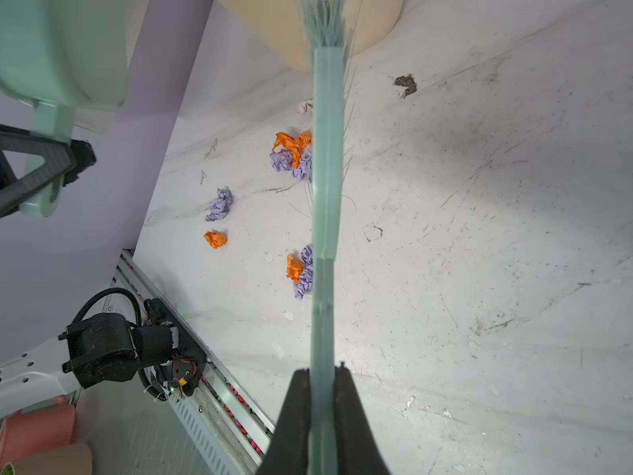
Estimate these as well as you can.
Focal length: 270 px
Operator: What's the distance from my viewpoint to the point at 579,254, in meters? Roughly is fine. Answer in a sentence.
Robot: The point at 579,254 is at a depth of 0.21 m.
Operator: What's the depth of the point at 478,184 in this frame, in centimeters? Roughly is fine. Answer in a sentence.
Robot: Measured from the camera, the point at 478,184 is 26 cm away.
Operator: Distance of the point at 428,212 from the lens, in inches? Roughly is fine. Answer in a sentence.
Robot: The distance between the lens and the point at 428,212 is 11 in.
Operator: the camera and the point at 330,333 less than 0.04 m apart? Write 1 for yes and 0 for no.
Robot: 0
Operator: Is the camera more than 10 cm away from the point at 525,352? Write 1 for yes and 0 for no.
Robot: 1
